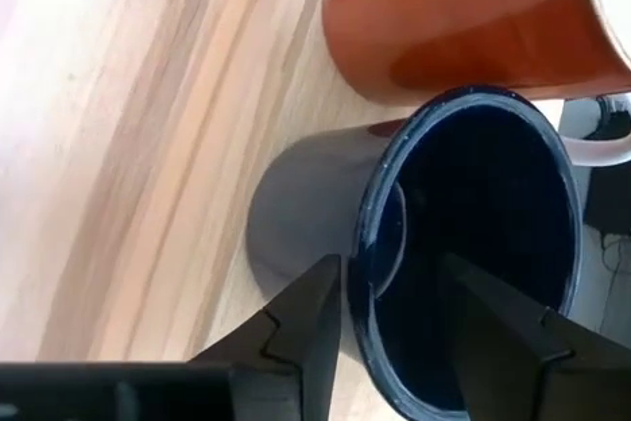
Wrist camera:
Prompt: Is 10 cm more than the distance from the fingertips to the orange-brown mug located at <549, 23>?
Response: yes

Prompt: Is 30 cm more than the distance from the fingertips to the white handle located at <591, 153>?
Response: yes

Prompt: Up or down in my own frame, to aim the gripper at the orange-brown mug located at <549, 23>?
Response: up

